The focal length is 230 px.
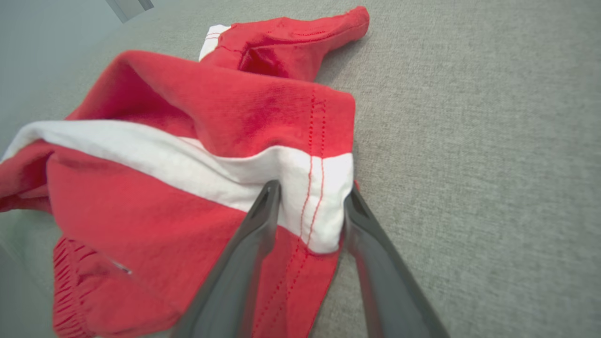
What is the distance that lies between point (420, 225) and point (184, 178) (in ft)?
0.344

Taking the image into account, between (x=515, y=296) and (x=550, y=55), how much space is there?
13.5cm

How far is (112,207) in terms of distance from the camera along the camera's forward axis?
104mm

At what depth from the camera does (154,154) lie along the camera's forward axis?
0.109 metres

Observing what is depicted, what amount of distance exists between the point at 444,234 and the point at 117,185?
0.481ft

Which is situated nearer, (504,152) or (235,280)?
(235,280)

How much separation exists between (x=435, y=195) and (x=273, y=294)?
8.0 centimetres

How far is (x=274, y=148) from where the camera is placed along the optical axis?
0.317 feet

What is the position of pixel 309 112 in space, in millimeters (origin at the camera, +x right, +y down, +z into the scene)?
(4, -24, 100)

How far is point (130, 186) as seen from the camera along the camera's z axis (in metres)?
0.108

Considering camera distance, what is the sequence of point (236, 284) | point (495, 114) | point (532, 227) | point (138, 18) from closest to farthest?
point (236, 284) → point (532, 227) → point (495, 114) → point (138, 18)

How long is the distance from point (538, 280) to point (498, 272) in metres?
0.013

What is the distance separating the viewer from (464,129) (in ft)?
0.363

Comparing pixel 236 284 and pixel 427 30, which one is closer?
pixel 236 284

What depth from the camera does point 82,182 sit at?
113mm

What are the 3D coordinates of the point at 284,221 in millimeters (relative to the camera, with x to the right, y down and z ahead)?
(-7, 24, 104)

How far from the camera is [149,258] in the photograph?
3.74 inches

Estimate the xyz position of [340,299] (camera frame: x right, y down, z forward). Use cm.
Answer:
(1.6, 5.2, 9.1)

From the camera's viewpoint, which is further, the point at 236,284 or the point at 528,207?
the point at 528,207

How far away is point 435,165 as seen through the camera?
0.105 metres

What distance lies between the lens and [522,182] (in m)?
0.092

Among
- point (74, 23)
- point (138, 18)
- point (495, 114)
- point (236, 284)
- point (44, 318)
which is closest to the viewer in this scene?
point (236, 284)
